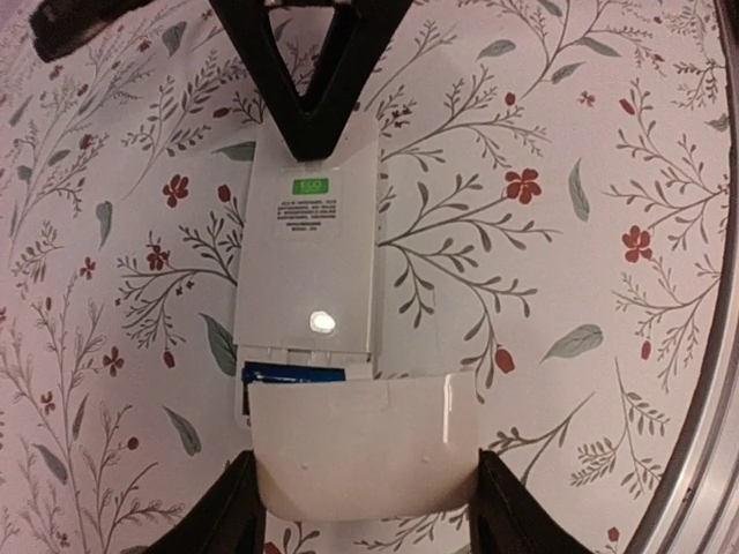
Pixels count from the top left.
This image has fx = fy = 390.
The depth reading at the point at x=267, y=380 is 14.4 cm.
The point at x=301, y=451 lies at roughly 8.3 cm from the camera.
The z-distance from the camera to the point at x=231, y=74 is 19.5 cm.
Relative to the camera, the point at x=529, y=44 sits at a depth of 18.2 cm.
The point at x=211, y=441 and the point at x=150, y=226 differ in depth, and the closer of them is the point at x=211, y=441.
